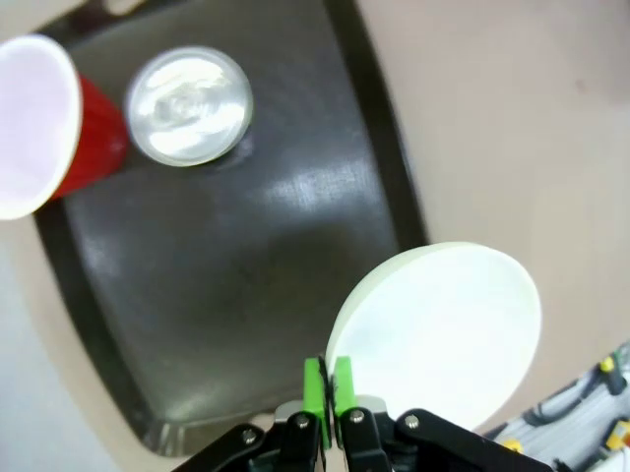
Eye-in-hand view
Which sits closer to the camera, the surface at x=380, y=164 or the cup at x=49, y=129, in this frame?
cup at x=49, y=129
I need to know which is nearer the camera, the can at x=189, y=107 or the surface at x=540, y=386.
can at x=189, y=107
Compute the depth of the surface at x=94, y=214 in camera coordinates. (in millimetres) Leave out the unit.
240
the depth at the surface at x=62, y=223 (millimetres)? Leave out the unit.
232
